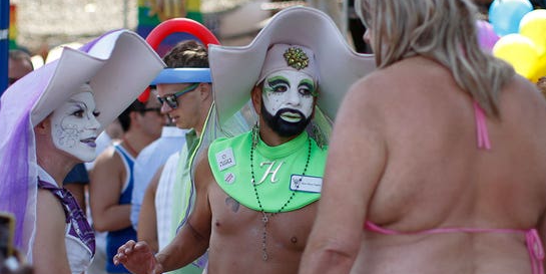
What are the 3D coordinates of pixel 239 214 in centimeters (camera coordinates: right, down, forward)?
(-13, 29, 332)

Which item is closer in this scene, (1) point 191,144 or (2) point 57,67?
(2) point 57,67

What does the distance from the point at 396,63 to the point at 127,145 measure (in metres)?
3.65

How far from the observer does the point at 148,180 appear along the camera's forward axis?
547cm

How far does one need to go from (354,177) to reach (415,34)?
44 centimetres

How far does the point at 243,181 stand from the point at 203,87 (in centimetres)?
113

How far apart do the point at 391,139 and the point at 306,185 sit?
982 mm

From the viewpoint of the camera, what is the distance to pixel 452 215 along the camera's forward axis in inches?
93.9

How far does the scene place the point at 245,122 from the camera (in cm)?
384

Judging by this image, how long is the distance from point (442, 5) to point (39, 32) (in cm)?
1384

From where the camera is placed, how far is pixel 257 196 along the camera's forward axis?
332 centimetres

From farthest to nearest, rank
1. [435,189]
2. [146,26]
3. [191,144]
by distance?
[146,26], [191,144], [435,189]

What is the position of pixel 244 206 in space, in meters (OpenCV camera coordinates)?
(-0.11, 0.26, 3.32)

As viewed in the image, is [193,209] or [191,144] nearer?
[193,209]

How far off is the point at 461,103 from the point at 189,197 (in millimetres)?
1685

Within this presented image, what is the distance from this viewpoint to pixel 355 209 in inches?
91.7

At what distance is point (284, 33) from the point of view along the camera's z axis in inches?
138

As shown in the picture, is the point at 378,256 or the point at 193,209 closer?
the point at 378,256

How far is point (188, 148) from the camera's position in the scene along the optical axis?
4515 millimetres

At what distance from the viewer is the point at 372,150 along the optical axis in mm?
2338

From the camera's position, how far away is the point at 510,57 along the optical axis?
16.7 ft

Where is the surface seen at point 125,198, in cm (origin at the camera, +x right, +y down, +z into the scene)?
(-95, 40, 565)

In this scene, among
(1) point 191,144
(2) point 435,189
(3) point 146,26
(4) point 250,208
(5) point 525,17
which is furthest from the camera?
(3) point 146,26
